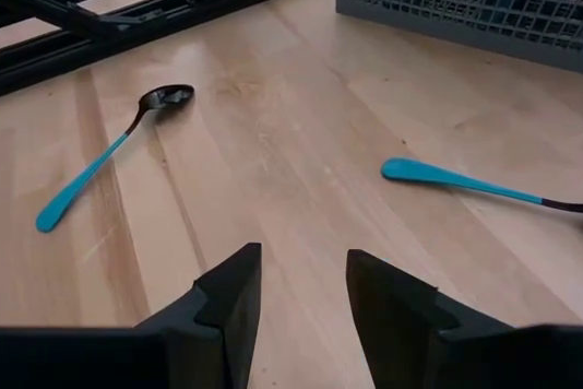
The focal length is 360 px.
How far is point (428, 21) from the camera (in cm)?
37.0
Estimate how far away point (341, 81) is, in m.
0.355
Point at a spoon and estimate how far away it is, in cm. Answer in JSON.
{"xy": [168, 98], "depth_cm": 35.4}
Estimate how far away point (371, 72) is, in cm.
35.7
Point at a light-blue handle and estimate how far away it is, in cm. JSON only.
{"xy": [51, 213], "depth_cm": 29.7}
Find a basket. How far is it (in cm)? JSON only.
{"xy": [554, 30], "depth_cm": 31.0}
